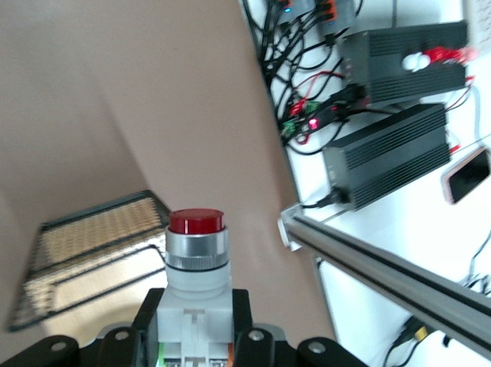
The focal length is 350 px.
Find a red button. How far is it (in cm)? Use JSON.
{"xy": [187, 221], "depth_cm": 14.0}
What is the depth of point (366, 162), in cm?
58.6
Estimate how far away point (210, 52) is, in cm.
50.4
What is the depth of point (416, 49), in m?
0.572
